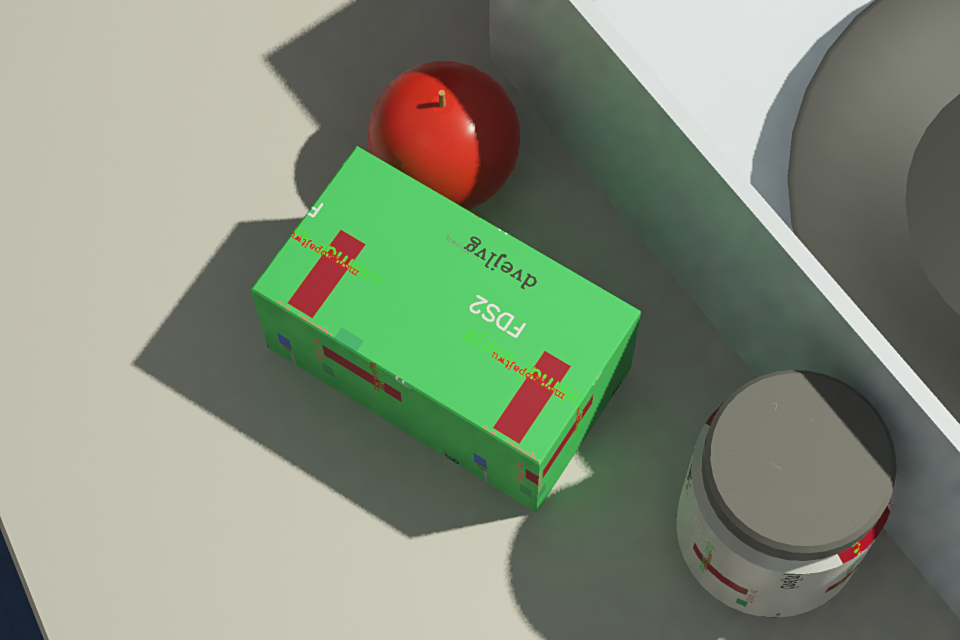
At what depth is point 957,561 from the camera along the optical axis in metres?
0.760

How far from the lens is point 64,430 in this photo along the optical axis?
828 millimetres

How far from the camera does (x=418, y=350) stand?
769 millimetres

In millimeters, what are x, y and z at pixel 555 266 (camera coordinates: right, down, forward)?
(29, -21, 782)

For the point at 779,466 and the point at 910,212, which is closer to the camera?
the point at 779,466

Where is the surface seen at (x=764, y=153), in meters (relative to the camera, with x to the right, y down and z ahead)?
(0.123, -0.072, 0.868)

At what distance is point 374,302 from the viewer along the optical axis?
0.777 meters

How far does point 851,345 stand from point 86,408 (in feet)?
1.039

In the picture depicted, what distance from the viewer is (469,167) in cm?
81.7

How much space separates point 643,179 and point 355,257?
4.80 inches

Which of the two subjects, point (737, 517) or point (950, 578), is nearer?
point (737, 517)

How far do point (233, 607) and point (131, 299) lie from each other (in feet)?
0.464

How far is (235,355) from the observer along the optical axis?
0.839 meters

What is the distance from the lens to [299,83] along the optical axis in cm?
88.6

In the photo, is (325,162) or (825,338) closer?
(825,338)

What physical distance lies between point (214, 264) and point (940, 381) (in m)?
0.306

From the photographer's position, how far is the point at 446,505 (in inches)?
32.08
